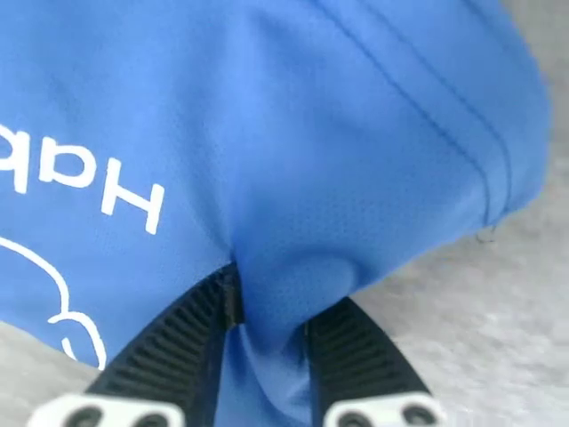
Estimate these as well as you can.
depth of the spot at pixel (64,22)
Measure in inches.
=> 4.4 in
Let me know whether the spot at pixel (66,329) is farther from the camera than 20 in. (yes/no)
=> no
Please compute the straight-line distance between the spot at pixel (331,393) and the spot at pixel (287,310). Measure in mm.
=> 36 mm
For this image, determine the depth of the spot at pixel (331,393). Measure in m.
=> 0.083 m
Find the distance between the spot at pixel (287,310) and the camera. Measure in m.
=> 0.117 m
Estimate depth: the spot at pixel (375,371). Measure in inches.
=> 3.5 in
